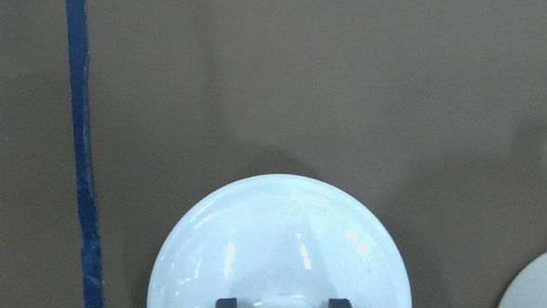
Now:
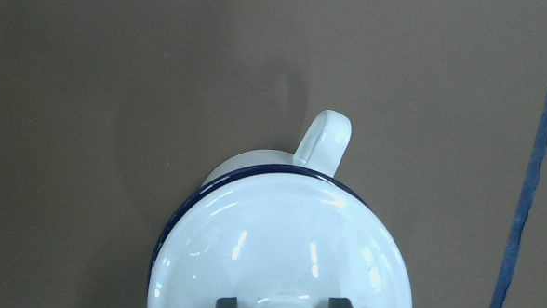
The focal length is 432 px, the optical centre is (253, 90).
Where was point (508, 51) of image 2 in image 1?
out of view
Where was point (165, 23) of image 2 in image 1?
[363, 120]
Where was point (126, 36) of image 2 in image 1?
[320, 153]
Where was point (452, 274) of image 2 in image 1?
out of view
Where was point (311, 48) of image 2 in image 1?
out of view
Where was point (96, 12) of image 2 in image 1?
[270, 135]
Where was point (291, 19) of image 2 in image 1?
[523, 58]
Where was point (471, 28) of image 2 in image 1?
out of view
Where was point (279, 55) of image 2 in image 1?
[524, 110]
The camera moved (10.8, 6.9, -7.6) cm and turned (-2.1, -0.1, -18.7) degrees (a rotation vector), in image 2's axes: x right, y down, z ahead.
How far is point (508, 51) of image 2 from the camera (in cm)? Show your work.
Match in image 1: out of view, so can't triangulate
Depth ~ 29.0 cm
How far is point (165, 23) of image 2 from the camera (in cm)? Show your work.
Match in image 1: (363, 120)
Lens distortion: small
Without the rotation = (363, 120) rotated by (2.1, 0.1, 18.7) degrees = (351, 138)
Shift in x = 351 - 165 = 186 px
Pixels from centre = 351 - 253 = 98 px
Depth = (focal length * move right - pixels from centre * move ahead) / shift = (432 * 10.8 - 98 * (-7.6)) / 186 = (4665.6 - (-744.8)) / 186 = 5410.4 / 186 = 29.1 cm
